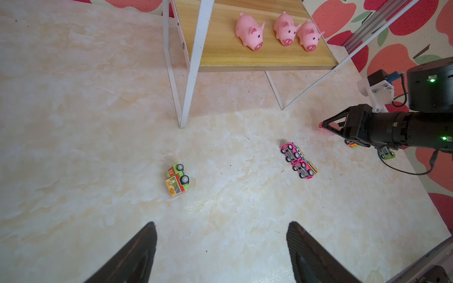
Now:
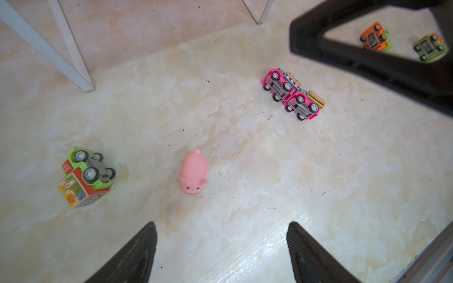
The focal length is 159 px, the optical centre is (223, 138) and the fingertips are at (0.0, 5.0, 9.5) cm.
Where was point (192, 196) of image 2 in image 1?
[230, 210]
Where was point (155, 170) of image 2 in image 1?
[211, 186]
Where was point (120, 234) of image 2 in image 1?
[186, 222]
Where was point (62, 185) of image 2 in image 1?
[168, 182]
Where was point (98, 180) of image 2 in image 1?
[187, 184]
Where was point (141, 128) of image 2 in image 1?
[206, 158]
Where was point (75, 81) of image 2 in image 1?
[181, 119]
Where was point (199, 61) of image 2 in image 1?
[245, 124]
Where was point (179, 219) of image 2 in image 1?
[221, 222]
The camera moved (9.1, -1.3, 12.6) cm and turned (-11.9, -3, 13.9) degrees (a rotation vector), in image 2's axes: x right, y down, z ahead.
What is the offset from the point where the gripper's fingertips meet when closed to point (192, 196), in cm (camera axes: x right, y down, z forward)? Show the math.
Same point in image 1: (230, 210)
Lens distortion: small
Corrected for the turn = (230, 210) rotated by (11.9, 3, -13.9) degrees = (250, 169)
Disparity in x = 250 - 192 = 58 px
Pixels from centre = 250 - 223 = 27 px
Depth = (focal length * move right - pixels from centre * move ahead) / disparity = (159 * 9.1 - 27 * 12.6) / 58 = (1446.9 - 340.2) / 58 = 1106.7 / 58 = 19.1 cm
Right of the camera: about -3.7 cm
Down from the camera: about 6.6 cm
Offset = (right, down, depth) - fingertips = (-3.7, 6.6, 19.1) - (0.0, 5.0, 9.5) = (-3.7, 1.6, 9.6) cm
Between the fingers? no
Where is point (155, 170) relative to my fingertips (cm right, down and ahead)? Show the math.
Same point in image 1: (211, 186)
Lens distortion: small
Corrected for the turn = (211, 186) rotated by (11.9, 3, -13.9) degrees = (227, 152)
Disparity in x = 227 - 155 = 72 px
Pixels from centre = 227 - 223 = 4 px
Depth = (focal length * move right - pixels from centre * move ahead) / disparity = (159 * 9.1 - 4 * 12.6) / 72 = (1446.9 - 50.4) / 72 = 1396.5 / 72 = 19.4 cm
Right of the camera: about -8.3 cm
Down from the camera: about 3.6 cm
Offset = (right, down, depth) - fingertips = (-8.3, 3.6, 19.4) - (0.0, 5.0, 9.5) = (-8.3, -1.4, 9.9) cm
Between the fingers? no
